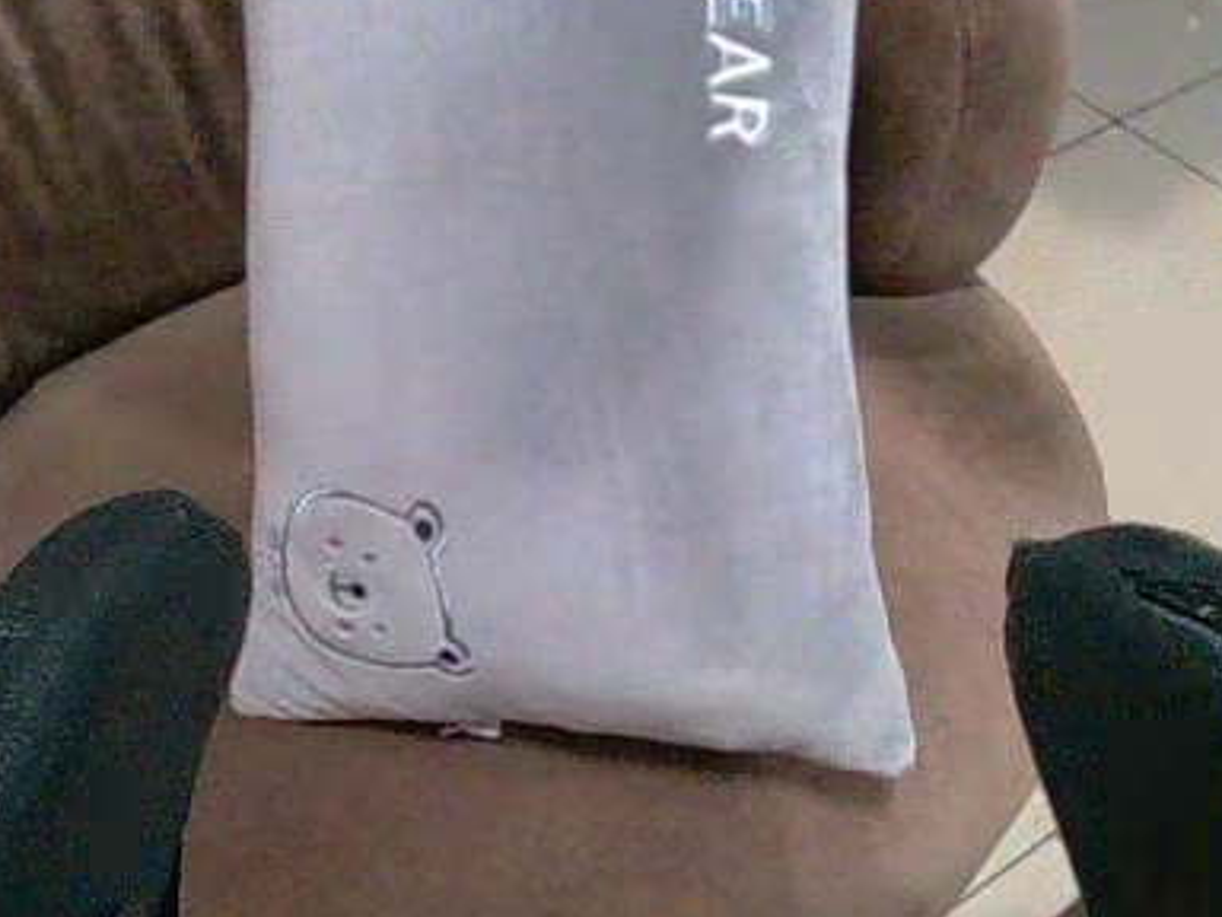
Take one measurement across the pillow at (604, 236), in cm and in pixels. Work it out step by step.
Physical span ≈ 22.7 cm
Opposite edges: (248, 245), (843, 231)
Span in pixels = √((843 - 248)² + (245 - 231)²) = 595 px
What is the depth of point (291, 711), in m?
0.567
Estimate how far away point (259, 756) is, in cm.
56.5
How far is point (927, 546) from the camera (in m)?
0.646
